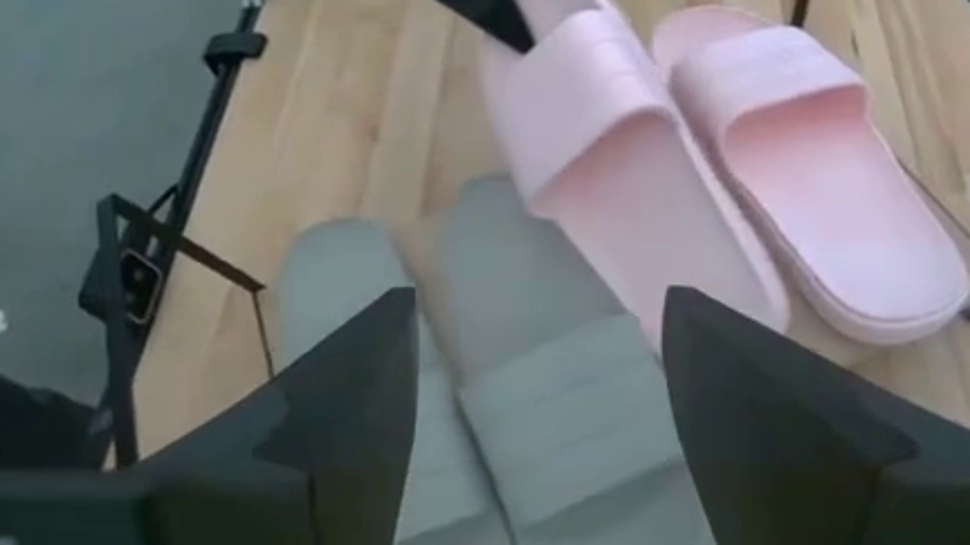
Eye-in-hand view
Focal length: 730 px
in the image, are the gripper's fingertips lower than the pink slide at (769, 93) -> yes
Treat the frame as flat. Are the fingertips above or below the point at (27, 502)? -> above
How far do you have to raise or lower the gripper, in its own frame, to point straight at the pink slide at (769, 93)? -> down: 4.1 centimetres
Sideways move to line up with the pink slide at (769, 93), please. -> right: 15.5 centimetres
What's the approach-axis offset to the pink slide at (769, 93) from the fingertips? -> about 31.9 centimetres
